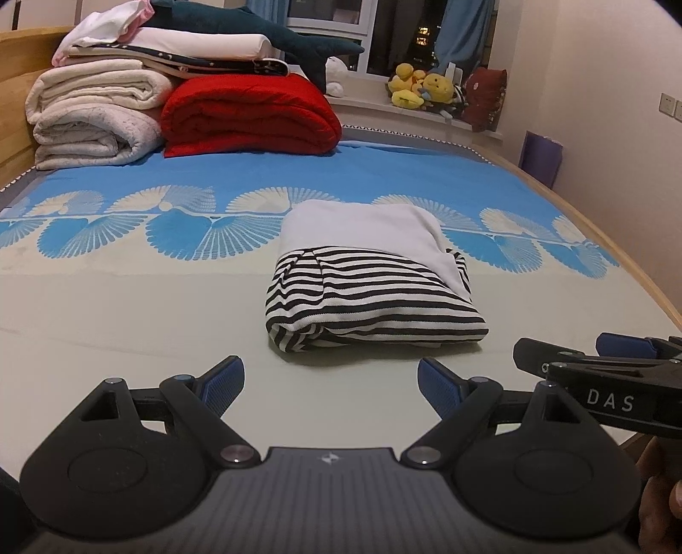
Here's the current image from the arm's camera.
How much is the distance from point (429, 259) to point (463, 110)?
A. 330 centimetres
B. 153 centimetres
B. 153 centimetres
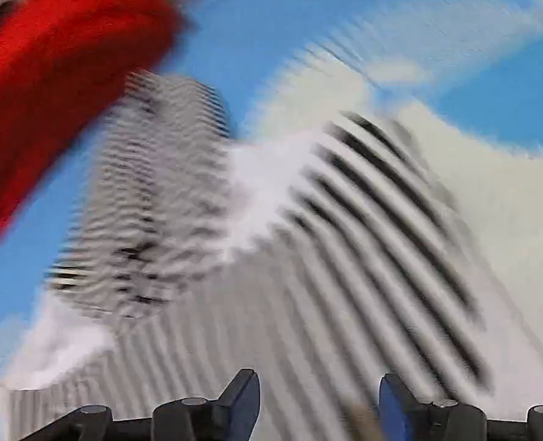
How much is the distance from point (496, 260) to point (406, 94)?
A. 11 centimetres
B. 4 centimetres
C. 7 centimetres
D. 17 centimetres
D. 17 centimetres
